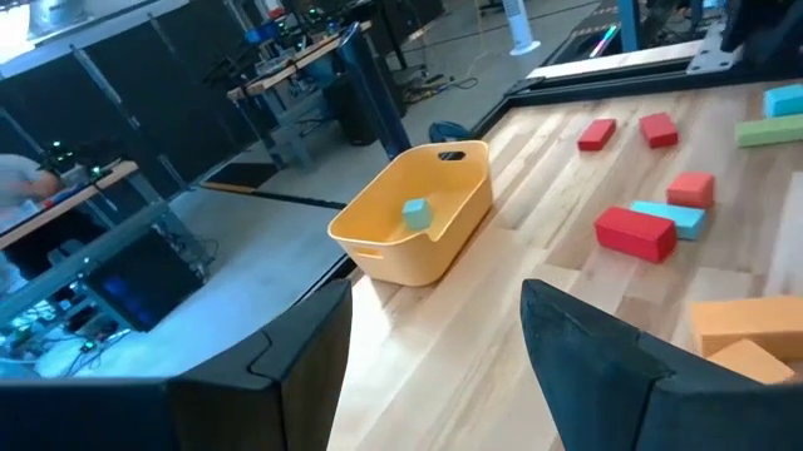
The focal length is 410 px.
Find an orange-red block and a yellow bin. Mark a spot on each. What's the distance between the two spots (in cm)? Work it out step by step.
Orange-red block: at (636, 233), depth ≈ 35.6 cm
Yellow bin: at (403, 256), depth ≈ 42.5 cm
Gap in the image plane ≈ 20.7 cm
Depth gap = 42.5 - 35.6 = 6.9 cm
Total distance = √(gap in the image plane² + depth gap²) = √(20.7² + 6.9²) = 21.8 cm
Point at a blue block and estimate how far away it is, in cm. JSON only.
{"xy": [686, 217], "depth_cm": 36.4}
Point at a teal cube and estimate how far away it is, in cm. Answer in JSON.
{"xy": [417, 212], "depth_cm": 54.0}
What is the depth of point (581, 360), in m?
0.077
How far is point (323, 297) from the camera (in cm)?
9.2
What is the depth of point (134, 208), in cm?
269.5
